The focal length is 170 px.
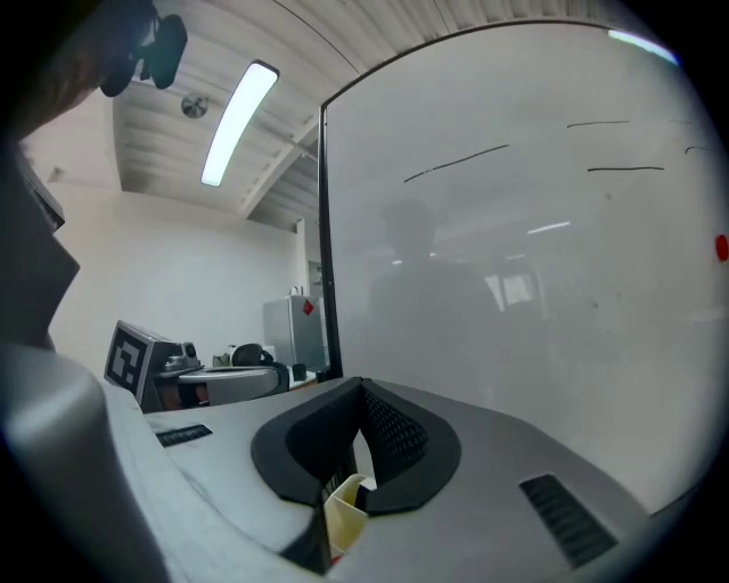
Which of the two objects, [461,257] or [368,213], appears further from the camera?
[368,213]

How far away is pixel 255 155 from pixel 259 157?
0.183 ft

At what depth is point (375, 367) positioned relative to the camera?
21.1 centimetres

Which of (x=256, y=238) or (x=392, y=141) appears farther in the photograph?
(x=256, y=238)

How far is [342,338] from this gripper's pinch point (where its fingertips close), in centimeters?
14.1

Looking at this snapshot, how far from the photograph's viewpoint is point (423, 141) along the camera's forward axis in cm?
18.6

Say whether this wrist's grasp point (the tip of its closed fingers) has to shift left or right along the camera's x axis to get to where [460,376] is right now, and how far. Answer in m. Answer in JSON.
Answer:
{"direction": "right", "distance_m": 0.107}

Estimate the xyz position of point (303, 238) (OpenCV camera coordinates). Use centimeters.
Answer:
(-114.5, -97.9, 311.7)

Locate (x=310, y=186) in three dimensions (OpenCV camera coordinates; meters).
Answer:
(-0.823, -1.607, 2.372)

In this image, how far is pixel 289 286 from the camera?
9.705 feet

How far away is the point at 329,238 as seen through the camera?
269 mm

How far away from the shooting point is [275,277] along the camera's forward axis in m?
2.762

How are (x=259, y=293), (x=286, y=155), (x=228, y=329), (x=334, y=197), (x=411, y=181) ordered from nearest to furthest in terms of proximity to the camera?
(x=411, y=181)
(x=334, y=197)
(x=286, y=155)
(x=228, y=329)
(x=259, y=293)

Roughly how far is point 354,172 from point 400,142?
0.086 metres

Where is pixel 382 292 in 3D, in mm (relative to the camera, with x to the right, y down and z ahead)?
(23, 3, 213)

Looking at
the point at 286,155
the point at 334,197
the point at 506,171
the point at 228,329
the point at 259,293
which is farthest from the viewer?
the point at 259,293

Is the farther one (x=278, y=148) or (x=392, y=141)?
(x=278, y=148)

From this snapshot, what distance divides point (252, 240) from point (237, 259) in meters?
0.415

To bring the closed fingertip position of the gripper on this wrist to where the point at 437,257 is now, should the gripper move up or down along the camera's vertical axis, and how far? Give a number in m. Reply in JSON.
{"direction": "up", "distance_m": 0.088}

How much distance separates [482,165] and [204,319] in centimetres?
293.4

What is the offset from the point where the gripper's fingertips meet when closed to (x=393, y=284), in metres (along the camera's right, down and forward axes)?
(0.043, -0.060, 0.098)

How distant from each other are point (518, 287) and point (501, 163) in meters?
0.138

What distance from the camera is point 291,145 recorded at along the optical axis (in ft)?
4.448

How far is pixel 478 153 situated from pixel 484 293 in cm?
16.5

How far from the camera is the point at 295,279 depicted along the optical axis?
307.4 centimetres

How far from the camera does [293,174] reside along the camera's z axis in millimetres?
2081

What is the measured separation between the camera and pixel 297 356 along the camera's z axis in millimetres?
2150
